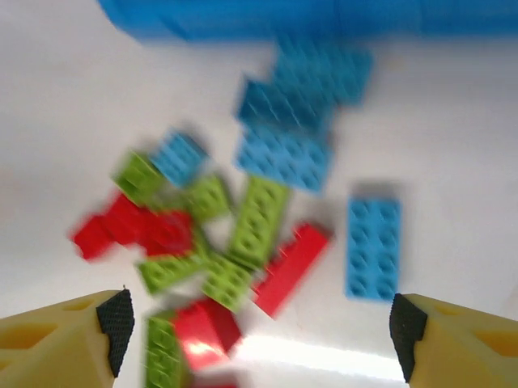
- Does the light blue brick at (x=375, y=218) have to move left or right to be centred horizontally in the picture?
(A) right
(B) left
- B
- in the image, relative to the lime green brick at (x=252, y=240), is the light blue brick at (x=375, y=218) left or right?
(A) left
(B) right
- B
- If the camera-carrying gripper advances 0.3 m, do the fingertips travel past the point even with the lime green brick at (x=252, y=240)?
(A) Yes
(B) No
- A
